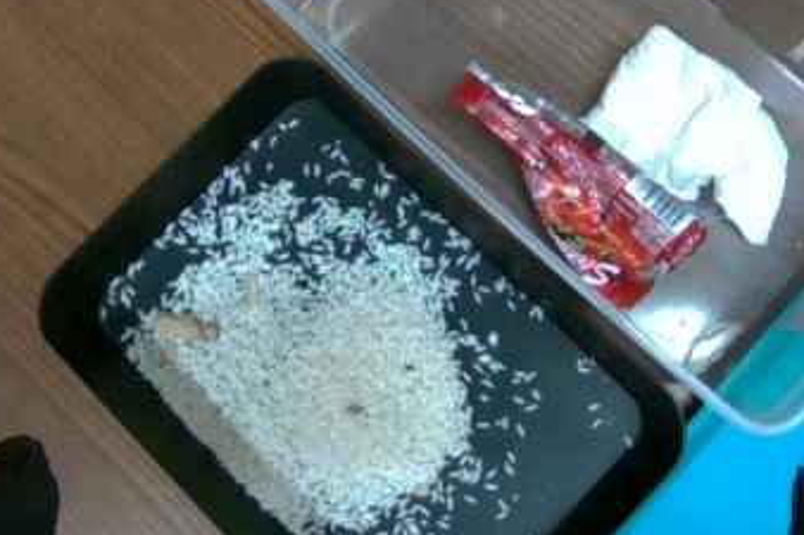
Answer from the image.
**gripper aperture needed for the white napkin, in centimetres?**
6.3

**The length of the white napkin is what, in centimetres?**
9.9

